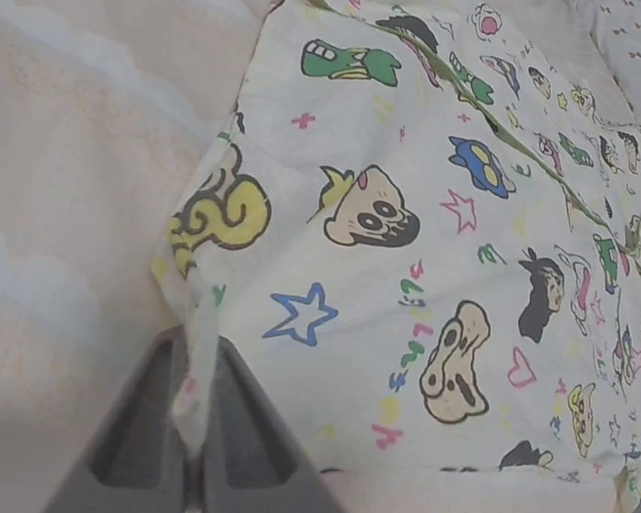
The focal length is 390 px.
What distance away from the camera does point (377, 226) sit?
5.87 inches

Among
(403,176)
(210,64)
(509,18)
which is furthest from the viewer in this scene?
(509,18)

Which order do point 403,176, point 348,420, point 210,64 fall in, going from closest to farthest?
1. point 348,420
2. point 210,64
3. point 403,176

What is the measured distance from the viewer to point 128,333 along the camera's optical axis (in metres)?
0.10

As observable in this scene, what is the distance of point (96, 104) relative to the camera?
105 mm

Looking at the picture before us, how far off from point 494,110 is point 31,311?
298mm

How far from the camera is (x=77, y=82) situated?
10.2 centimetres

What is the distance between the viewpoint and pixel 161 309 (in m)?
0.10

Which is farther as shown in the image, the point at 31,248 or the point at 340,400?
the point at 340,400

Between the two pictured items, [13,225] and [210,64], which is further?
[210,64]

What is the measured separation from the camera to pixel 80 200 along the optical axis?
0.10 metres

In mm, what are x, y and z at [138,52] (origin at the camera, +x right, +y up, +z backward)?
(-66, 74, -120)

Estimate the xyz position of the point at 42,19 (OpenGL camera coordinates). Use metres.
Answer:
(-0.098, 0.083, -0.097)

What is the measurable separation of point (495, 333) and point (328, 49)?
143 mm

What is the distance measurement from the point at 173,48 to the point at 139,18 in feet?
0.07

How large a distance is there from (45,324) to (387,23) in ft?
0.80

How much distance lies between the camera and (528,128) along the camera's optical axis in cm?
31.3

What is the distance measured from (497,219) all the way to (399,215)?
0.09 meters

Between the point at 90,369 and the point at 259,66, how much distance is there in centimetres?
12.9

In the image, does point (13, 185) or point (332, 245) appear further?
point (332, 245)

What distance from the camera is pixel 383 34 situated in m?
0.20

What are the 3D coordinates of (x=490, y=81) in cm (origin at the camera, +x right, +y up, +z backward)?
(14.5, 12.9, -29.7)

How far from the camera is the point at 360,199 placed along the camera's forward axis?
149mm
